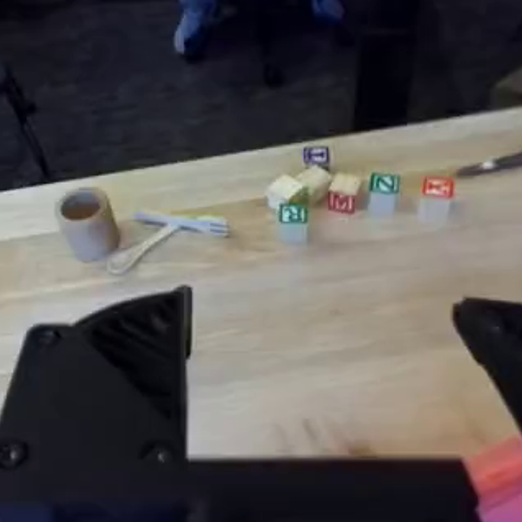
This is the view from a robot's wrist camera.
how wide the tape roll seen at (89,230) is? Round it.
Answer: 6 centimeters.
